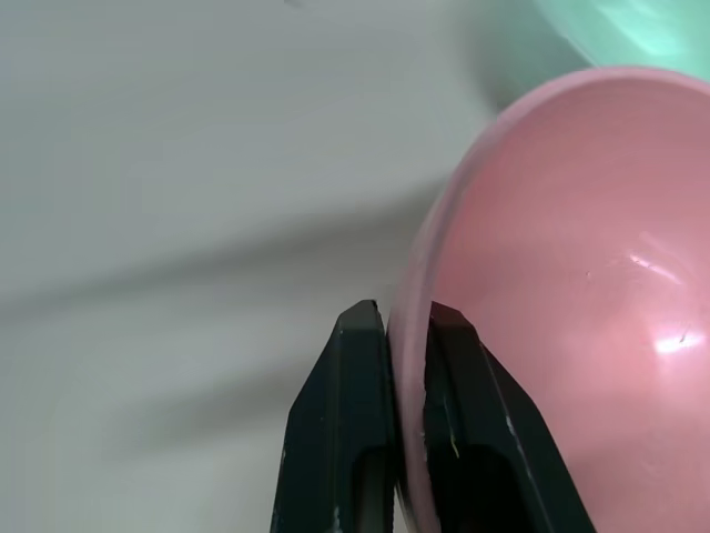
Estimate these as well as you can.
<question>If you measured straight from pixel (324, 366) to pixel (543, 113) with a ruler, what would you get?
A) 2.4 inches
B) 1.6 inches</question>
<answer>A</answer>
<question>In terms of distance from the camera, by what margin does pixel (517, 311) exceed pixel (543, 113)?
A) 1.8 inches
B) 1.2 inches</question>
<answer>A</answer>
<question>What is the depth value of pixel (686, 301)?
A) 22.3 inches
B) 13.9 inches
C) 8.7 inches
D) 5.4 inches</question>
<answer>D</answer>
<question>Tell me the distance between the camera and pixel (661, 269).
A) 8.7 inches
B) 5.4 inches</question>
<answer>B</answer>
<question>Determine the distance from pixel (686, 301) to pixel (517, 311).
A) 2.4 inches
B) 7.6 inches
C) 4.3 inches
D) 13.5 inches</question>
<answer>A</answer>
<question>what depth is pixel (493, 365) at
A) 2.7 inches
B) 1.6 inches</question>
<answer>A</answer>
<question>Let me know the depth of pixel (324, 366).
A) 4.1 inches
B) 2.7 inches</question>
<answer>B</answer>
